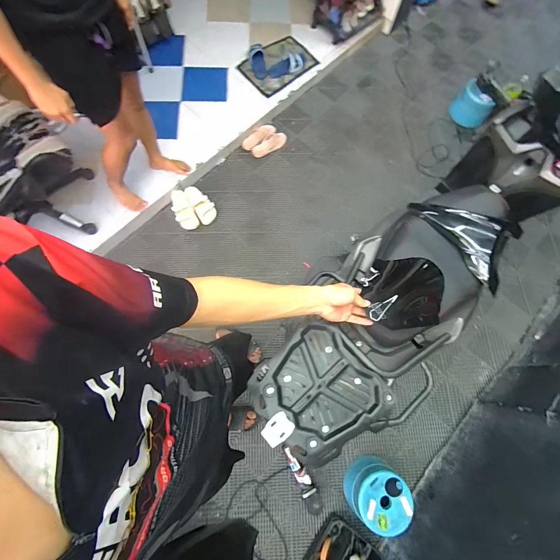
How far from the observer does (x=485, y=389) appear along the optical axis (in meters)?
1.494

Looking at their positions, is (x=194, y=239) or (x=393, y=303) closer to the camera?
(x=393, y=303)

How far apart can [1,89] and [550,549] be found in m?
2.978

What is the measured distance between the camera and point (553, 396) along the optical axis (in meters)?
1.117

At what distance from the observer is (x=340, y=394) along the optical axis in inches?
25.11

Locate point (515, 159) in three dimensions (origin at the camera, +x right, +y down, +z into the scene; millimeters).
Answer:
(922, -471, 1147)

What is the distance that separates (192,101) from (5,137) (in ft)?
3.368

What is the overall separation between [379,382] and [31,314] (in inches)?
24.40

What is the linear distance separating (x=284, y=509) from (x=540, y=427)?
1093mm

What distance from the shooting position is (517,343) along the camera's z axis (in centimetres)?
156.7

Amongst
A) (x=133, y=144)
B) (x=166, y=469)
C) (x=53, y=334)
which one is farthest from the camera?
(x=133, y=144)

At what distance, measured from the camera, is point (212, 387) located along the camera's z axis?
572 mm

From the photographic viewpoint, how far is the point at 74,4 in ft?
2.825

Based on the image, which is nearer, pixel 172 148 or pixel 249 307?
pixel 249 307

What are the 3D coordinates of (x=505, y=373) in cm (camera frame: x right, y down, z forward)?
(114.5, 47.6, 148.6)

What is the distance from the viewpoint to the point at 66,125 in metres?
1.579

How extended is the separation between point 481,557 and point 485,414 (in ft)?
1.789

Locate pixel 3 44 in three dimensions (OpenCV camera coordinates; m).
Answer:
(-0.779, -0.663, 0.825)

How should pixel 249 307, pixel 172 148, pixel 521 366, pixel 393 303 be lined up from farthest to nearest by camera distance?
pixel 172 148 > pixel 521 366 > pixel 393 303 > pixel 249 307

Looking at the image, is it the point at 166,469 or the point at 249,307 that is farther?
the point at 249,307

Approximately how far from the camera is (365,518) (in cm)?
117.5

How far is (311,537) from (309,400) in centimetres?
109.5

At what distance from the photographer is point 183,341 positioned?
616 mm
